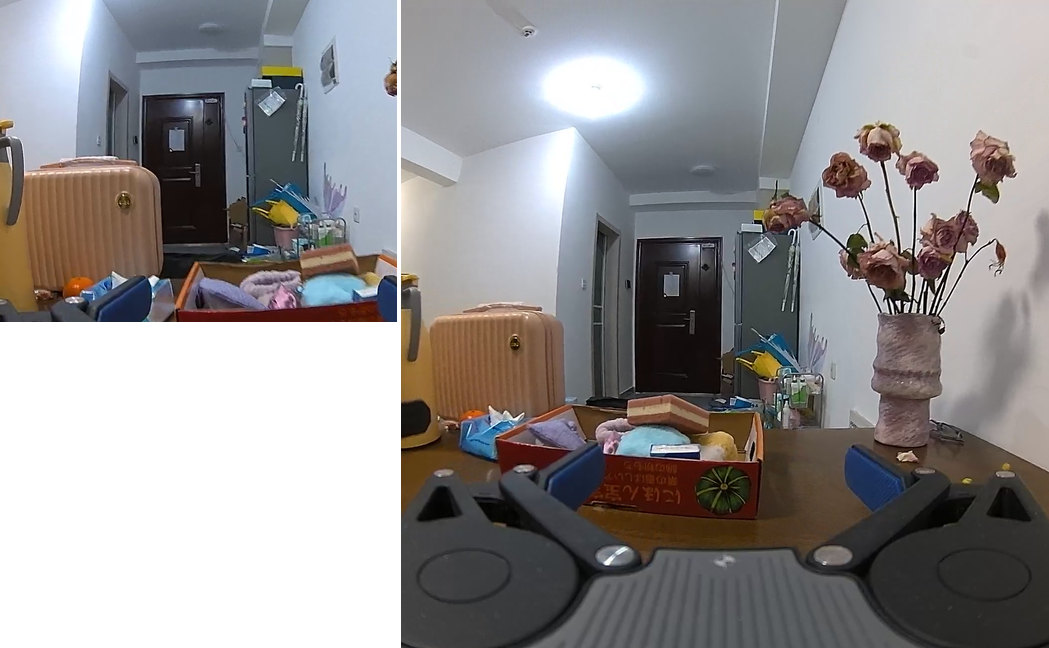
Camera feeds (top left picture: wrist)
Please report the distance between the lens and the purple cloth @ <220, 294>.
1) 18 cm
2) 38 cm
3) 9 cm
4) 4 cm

2

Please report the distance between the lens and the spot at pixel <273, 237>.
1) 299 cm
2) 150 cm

1

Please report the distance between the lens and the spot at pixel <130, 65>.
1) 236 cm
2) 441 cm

2

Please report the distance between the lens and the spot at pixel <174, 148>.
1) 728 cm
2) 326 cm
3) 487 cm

3

